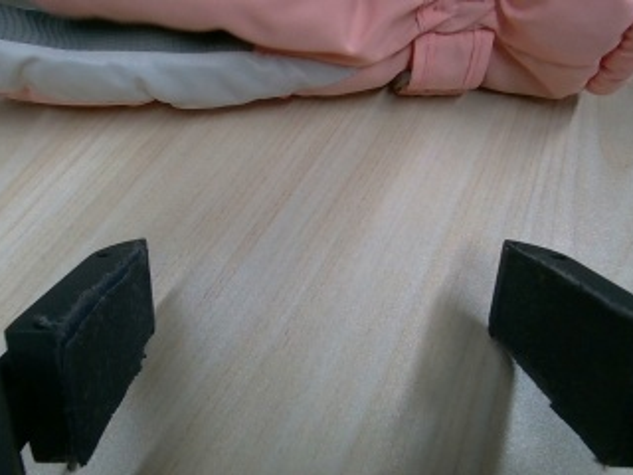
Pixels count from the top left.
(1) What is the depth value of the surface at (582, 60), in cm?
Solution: 12.1 cm
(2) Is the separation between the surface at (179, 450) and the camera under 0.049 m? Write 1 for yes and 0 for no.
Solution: 0
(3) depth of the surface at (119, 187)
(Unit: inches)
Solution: 4.6 in
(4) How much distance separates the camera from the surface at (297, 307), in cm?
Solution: 10.5 cm
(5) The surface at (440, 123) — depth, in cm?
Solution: 13.6 cm
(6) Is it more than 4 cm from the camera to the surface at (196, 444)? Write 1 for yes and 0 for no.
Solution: 1
